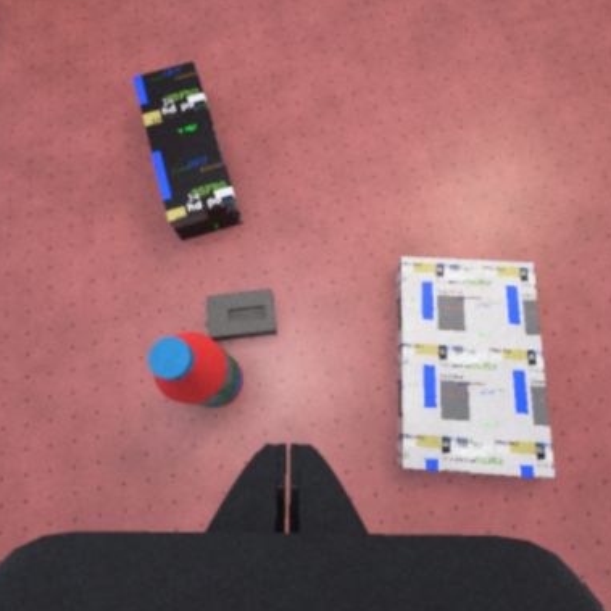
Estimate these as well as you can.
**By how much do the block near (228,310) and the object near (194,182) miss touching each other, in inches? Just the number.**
3

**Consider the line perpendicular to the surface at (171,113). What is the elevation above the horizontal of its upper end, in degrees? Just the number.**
90

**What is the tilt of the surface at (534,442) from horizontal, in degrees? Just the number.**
0

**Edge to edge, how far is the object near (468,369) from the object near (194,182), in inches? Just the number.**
7

